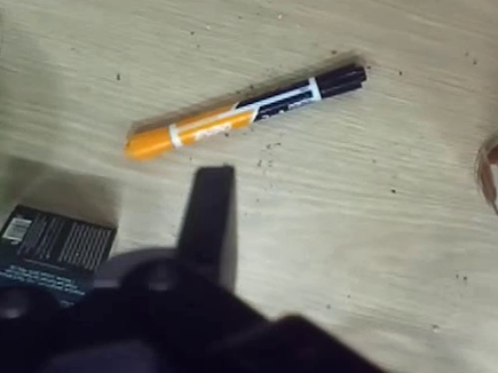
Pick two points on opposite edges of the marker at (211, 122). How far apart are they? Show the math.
Actual size ≈ 15.9 cm
Edge pixels: (125, 151), (366, 73)
Apparent size = √((366 - 125)² + (151 - 73)²) = 253 px
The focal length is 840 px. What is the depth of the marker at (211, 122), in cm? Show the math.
Depth = focal length × actual size / apparent size = 840 × 15.9 / 253 = 52.8 cm
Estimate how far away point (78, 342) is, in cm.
11.0
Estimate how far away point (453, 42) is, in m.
0.534
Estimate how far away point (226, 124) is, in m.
0.527
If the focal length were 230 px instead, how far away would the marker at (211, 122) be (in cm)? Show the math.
Depth = focal length × actual size / apparent size = 230 × 15.9 / 253 = 14.5 cm
